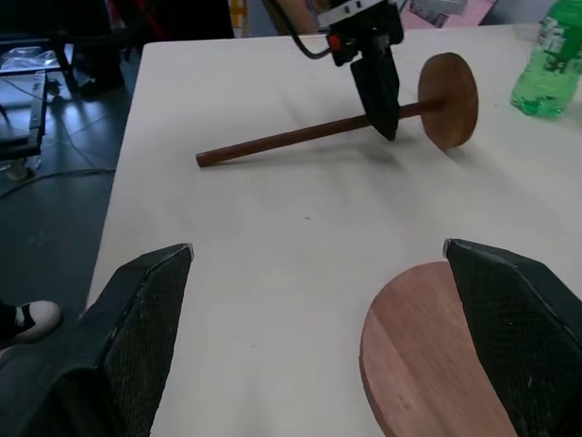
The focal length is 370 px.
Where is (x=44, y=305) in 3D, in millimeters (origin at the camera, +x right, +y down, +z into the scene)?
(-626, 221, 921)

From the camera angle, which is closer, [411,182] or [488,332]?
[488,332]

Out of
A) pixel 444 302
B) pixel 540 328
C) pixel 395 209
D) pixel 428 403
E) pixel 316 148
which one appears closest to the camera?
pixel 540 328

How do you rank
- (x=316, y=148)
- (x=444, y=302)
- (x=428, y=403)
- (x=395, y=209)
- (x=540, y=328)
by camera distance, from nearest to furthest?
(x=540, y=328) → (x=428, y=403) → (x=444, y=302) → (x=395, y=209) → (x=316, y=148)

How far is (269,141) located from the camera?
33.7cm

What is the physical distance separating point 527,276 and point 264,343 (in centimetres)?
16.5

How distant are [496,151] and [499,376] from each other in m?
0.348

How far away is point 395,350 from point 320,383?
0.044 metres

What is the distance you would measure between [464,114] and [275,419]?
11.59 inches

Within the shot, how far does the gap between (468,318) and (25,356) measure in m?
0.383

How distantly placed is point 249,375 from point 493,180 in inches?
10.68

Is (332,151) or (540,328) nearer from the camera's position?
(540,328)

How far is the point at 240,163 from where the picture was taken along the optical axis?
0.341m

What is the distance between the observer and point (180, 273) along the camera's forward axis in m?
0.093

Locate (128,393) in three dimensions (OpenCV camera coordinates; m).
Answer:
(-0.028, 0.030, 0.062)

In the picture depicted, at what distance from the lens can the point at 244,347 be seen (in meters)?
0.211

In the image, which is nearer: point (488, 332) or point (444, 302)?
point (488, 332)

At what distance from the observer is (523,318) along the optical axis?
0.234 feet

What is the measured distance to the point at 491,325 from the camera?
82 mm

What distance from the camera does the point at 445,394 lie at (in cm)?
18.5

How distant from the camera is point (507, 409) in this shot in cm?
7.6

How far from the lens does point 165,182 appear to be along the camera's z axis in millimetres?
322

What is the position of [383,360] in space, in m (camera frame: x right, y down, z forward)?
(0.049, 0.075, 0.196)
